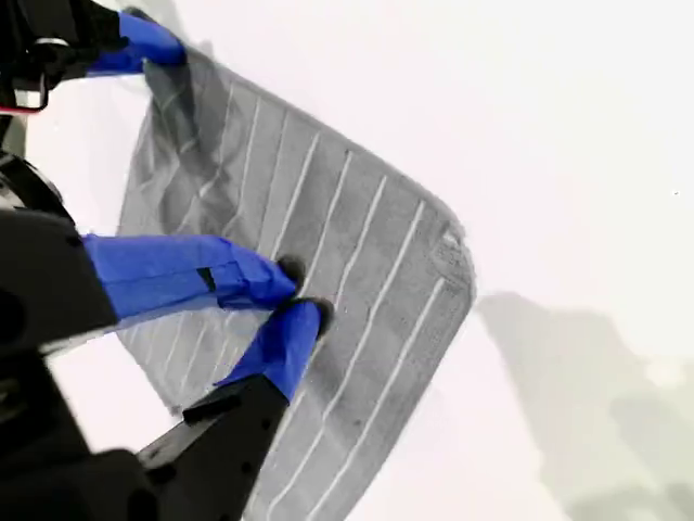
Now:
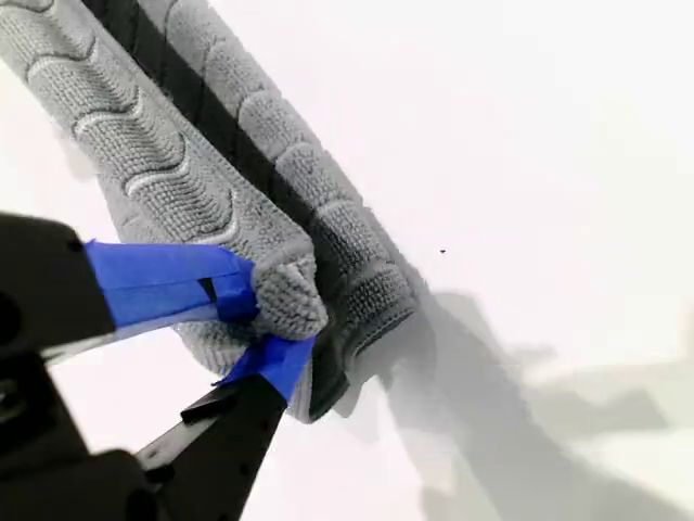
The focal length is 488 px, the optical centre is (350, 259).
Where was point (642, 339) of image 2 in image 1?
[547, 461]
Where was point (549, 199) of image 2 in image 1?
[480, 376]
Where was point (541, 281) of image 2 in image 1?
[486, 426]
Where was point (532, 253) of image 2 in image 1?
[478, 408]
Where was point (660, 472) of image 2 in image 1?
out of view
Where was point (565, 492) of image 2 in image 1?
out of view
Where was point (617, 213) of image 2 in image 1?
[517, 385]
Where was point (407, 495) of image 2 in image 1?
out of view
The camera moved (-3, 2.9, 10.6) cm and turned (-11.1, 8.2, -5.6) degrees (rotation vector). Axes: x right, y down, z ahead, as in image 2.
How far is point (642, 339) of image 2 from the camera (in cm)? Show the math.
Match in image 1: (547, 461)
Lens distortion: small
With the camera's turn undone = (547, 461) rotated by (11.1, -8.2, 5.6) degrees = (447, 364)
Disparity in x = 447 - 642 = -195 px
Pixels from centre = 447 - 350 = 97 px
Depth = (focal length × move right - pixels from centre × move ahead) / disparity = (488 × (-3) - 97 × 10.6) / (-195) = (-1464 - 1028.2) / (-195) = -2492.2 / (-195) = 12.8 cm
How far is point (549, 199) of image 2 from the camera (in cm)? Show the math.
Match in image 1: (480, 376)
Lens distortion: small
With the camera's turn undone = (480, 376) rotated by (11.1, -8.2, 5.6) degrees = (398, 286)
Disparity in x = 398 - 549 = -151 px
Pixels from centre = 398 - 350 = 48 px
Depth = (focal length × move right - pixels from centre × move ahead) / disparity = (488 × (-3) - 48 × 10.6) / (-151) = (-1464 - 508.8) / (-151) = -1972.8 / (-151) = 13.1 cm
